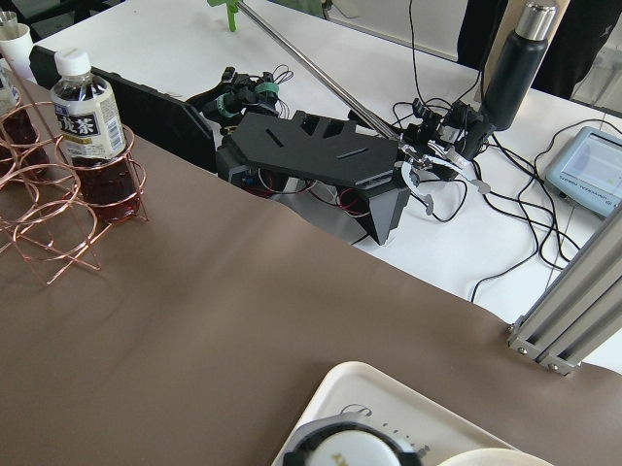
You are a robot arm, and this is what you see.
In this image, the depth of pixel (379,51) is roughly 109.1 centimetres.
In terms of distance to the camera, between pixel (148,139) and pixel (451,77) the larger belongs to pixel (451,77).
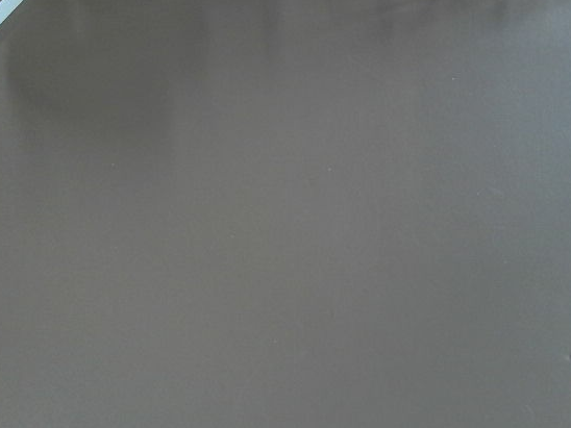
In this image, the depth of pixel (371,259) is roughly 35.6 centimetres.
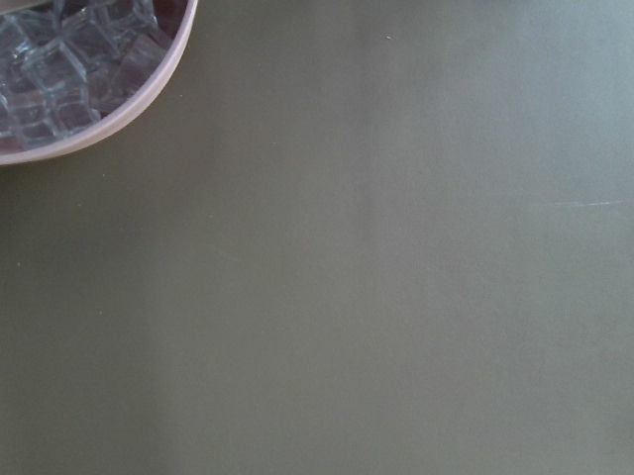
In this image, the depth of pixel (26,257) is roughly 28.5 centimetres.
